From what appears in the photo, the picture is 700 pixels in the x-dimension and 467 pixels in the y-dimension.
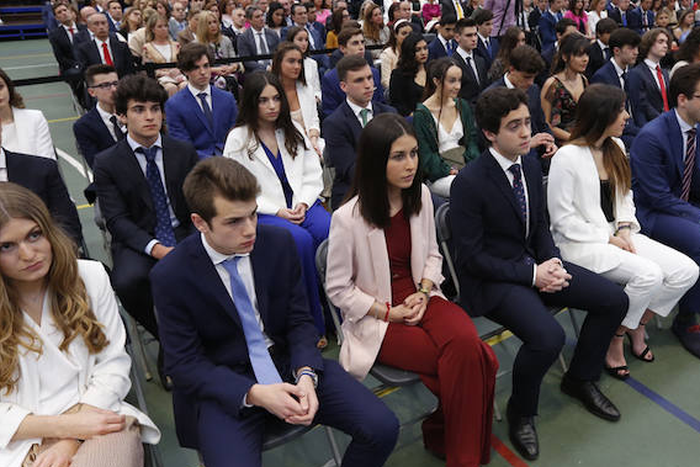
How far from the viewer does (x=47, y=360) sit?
6.52ft

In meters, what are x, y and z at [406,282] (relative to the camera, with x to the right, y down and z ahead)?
(0.29, 0.24, 2.63)

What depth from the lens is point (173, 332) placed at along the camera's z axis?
2.13 m

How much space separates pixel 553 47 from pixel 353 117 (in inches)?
251

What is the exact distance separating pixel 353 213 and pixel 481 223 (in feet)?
2.33

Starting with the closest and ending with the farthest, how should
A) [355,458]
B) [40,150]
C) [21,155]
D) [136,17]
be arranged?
1. [355,458]
2. [21,155]
3. [40,150]
4. [136,17]

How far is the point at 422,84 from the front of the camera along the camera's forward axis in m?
5.36

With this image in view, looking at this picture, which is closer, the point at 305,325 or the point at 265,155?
the point at 305,325

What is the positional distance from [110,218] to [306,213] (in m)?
1.13

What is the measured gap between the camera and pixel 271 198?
3.57 meters

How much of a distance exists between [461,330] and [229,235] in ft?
3.48

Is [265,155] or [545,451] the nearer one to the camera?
[545,451]

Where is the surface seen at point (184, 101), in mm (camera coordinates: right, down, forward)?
(-1291, -1050, 4380)

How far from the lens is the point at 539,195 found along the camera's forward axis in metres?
2.79

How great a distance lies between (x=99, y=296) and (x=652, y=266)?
2688 mm

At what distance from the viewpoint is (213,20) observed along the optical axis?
6900 mm

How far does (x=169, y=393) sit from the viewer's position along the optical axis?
3185 mm

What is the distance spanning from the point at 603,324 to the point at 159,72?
570 centimetres

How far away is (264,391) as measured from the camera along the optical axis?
2.01 meters

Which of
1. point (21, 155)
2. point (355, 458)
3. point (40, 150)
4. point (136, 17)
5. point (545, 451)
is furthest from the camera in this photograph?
point (136, 17)

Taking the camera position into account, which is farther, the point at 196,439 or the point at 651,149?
the point at 651,149

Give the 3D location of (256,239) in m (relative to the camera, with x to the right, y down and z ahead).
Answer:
(-0.37, 0.02, 2.22)

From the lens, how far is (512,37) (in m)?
5.17
